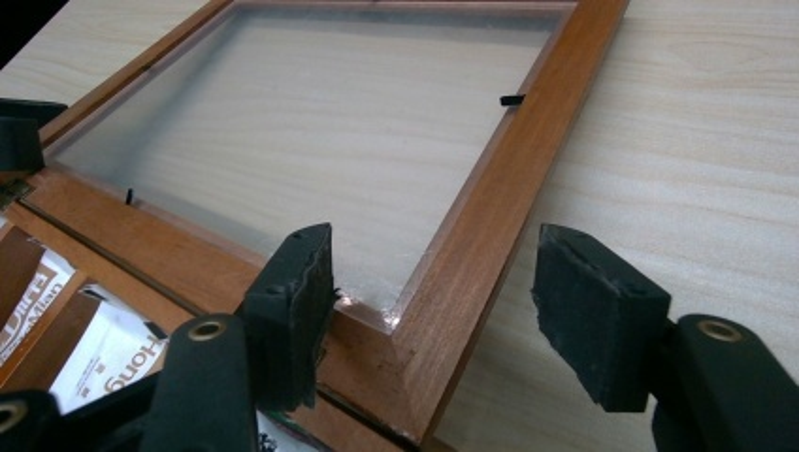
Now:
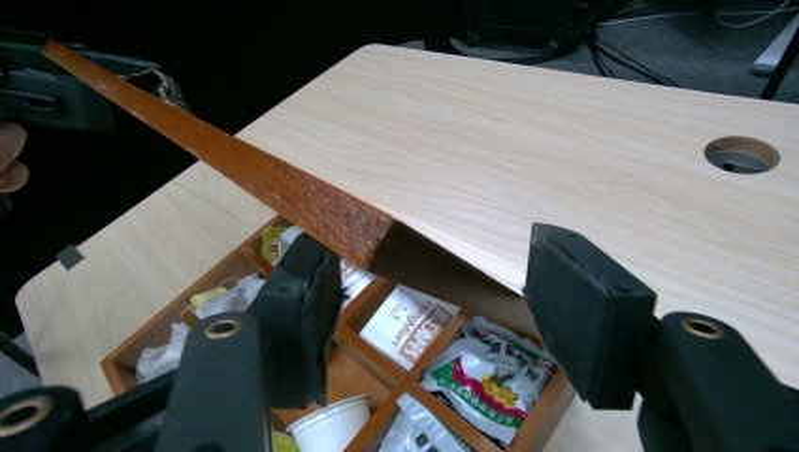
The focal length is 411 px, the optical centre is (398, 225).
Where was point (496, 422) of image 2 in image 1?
out of view
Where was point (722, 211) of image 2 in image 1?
[686, 23]
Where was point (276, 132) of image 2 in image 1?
[29, 75]
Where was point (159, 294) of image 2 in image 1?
out of view
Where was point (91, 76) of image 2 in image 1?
moved
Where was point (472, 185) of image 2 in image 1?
[285, 84]
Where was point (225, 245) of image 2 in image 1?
out of view
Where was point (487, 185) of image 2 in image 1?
[307, 78]
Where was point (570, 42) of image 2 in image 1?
out of view
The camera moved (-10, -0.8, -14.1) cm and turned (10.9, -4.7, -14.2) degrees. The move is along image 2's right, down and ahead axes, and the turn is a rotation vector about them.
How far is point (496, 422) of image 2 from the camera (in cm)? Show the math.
Same point in image 1: out of view, so can't triangulate
Depth by eye: about 20.1 cm
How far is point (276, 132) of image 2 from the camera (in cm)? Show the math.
Same point in image 1: (29, 75)
Lens distortion: small
Without the rotation = (29, 75) rotated by (-10.9, 4.7, 14.2) degrees = (138, 94)
Parallax in x = 138 - 276 = -138 px
Pixels from centre = 138 - 398 = -260 px
Depth = (focal length * move right - pixels from centre * move ahead) / parallax = (411 * (-10) - (-260) * (-14.1)) / (-138) = (-4110 - 3666) / (-138) = -7776 / (-138) = 56.3 cm
